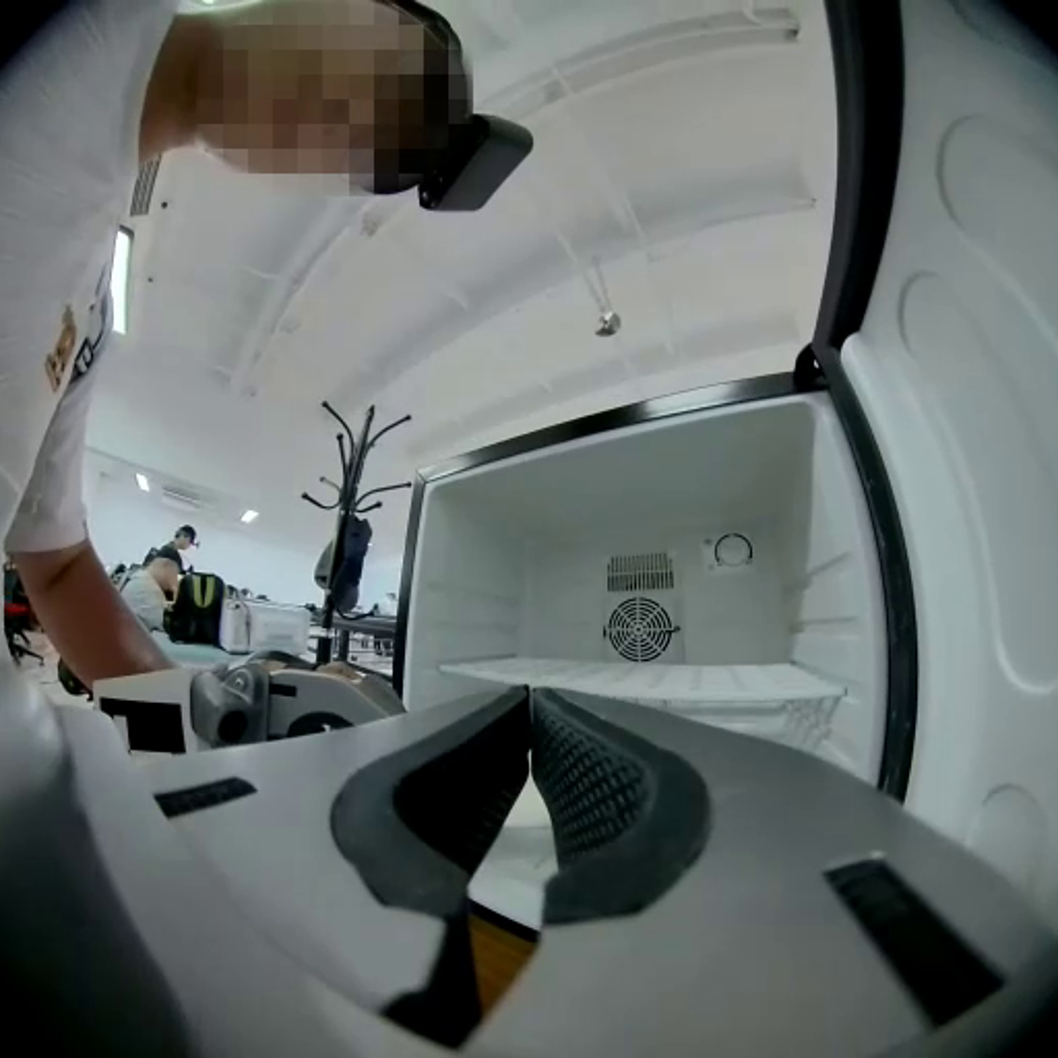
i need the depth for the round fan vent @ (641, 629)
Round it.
15 inches

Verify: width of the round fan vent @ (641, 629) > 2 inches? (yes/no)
yes

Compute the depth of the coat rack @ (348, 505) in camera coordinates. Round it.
37 inches

